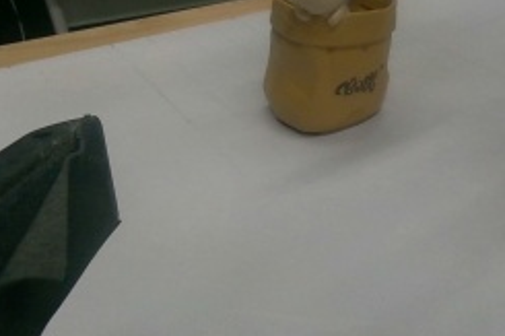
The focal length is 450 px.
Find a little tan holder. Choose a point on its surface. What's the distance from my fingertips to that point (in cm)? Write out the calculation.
Where the fingertips would meet: pixel (335, 142), depth ≈ 10.8 cm
Little tan holder: pixel (326, 79), depth ≈ 26.7 cm
Forward = object depth - fingertip depth = 26.7 - 10.8 = 15.9 cm
Right of the fingertips ≈ 0.2 cm
Down from the fingertips ≈ -4.4 cm
Straight-line distance = sqrt(forward^2 + right^2 + down^2) = sqrt(15.9^2 + 0.2^2 + (-4.4)^2) = 16.5 cm
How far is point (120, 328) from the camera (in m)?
0.178
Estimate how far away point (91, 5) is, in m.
1.559
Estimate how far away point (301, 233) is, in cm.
22.3
